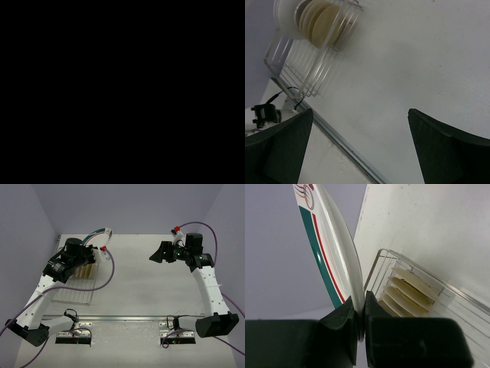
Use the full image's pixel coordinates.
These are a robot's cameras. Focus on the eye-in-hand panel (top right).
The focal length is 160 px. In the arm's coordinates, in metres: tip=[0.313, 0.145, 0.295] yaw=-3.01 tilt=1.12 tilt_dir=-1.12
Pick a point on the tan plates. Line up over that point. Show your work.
Tan plates: pixel (321, 23)
Spot straight below the gripper: (427, 114)
Gap right in the image ~ -0.250 m
Gap up in the image ~ 0.271 m
Image right, in the arm's axes = (cos(yaw), sin(yaw)) = (cos(-3.01), sin(-3.01)) = (-0.991, -0.131)
Image up, in the arm's axes = (-sin(yaw), cos(yaw)) = (0.131, -0.991)
Move = gap right * image right + gap up * image up = -0.250 * (-0.991, -0.131) + 0.271 * (0.131, -0.991) = (0.283, -0.236) m
New position = tip + move = (0.313, 0.145) + (0.283, -0.236) = (0.596, -0.091) m
Length of the move = sqrt(0.283**2 + (-0.236)**2) = 0.368 m
Lined up already (within 0.02 m)? 0.368 >= 0.02, so no
